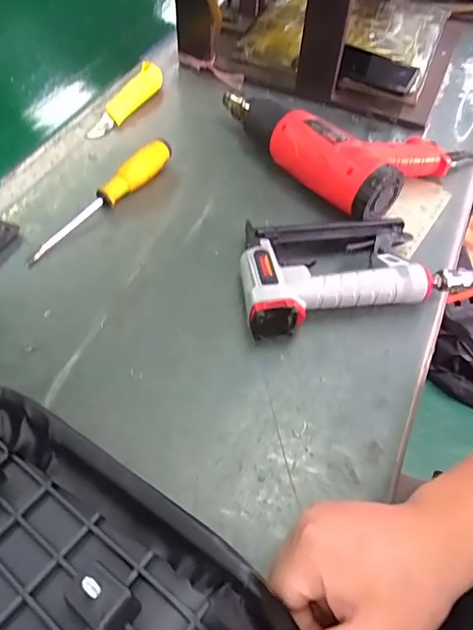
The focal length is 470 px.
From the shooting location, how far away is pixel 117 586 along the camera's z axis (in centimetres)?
25.6

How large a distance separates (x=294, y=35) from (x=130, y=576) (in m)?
0.748

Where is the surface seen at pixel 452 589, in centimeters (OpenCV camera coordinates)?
(11.8, 15.1, 26.0)

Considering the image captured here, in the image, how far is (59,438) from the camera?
0.330 m

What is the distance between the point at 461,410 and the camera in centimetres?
127.6

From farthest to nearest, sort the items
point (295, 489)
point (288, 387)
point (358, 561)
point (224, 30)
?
point (224, 30) → point (288, 387) → point (295, 489) → point (358, 561)

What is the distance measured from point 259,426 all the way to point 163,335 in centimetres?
13.3

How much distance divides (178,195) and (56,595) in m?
0.449

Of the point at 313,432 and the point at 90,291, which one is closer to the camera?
the point at 313,432

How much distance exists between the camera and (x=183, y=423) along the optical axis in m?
0.414

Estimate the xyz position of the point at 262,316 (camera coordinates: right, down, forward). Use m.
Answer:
(0.023, 0.002, 0.431)

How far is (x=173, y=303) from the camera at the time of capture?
19.65 inches

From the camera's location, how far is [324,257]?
52.7 centimetres

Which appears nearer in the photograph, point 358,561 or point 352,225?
point 358,561

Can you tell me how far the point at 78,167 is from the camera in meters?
0.604

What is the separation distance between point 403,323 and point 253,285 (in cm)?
16.6

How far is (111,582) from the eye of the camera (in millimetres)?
256

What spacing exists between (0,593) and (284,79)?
718 millimetres

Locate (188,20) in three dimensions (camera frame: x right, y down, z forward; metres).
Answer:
(-0.071, -0.429, 0.692)

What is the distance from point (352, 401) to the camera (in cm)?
43.6

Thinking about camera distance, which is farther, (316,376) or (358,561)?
(316,376)

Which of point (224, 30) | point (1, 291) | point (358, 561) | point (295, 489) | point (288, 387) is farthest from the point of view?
point (224, 30)

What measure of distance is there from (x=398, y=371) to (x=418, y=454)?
2.822 ft
